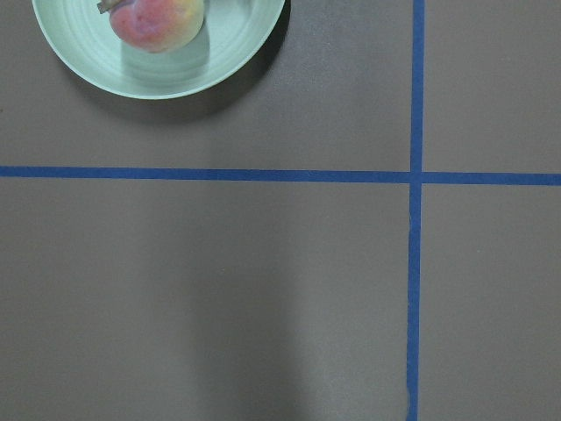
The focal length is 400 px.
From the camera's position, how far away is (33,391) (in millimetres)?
377

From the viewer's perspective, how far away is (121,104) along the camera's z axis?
37.8 cm

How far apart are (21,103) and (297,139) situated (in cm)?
26.6

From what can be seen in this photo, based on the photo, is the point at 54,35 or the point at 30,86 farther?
the point at 30,86

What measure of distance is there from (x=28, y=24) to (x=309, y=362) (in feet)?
1.360

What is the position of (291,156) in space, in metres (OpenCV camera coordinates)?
(0.010, -0.048, 0.367)

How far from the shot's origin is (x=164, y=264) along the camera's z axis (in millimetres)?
372

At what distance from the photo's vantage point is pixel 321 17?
0.368 m

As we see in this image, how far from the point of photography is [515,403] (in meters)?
0.351

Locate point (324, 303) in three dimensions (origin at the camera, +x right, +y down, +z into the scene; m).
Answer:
(0.039, 0.085, 0.362)

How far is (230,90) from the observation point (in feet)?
1.220

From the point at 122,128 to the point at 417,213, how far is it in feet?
0.924

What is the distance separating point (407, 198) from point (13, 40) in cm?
40.0

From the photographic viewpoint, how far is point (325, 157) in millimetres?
365

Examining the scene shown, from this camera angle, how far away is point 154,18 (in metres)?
0.301

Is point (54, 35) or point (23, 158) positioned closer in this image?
point (54, 35)

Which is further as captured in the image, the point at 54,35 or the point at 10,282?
the point at 10,282

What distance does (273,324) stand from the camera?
365 mm

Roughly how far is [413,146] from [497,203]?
0.292 feet

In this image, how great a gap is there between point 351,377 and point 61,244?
29.3 cm

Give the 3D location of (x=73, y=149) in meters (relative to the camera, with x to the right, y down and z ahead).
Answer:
(-0.195, -0.056, 0.380)
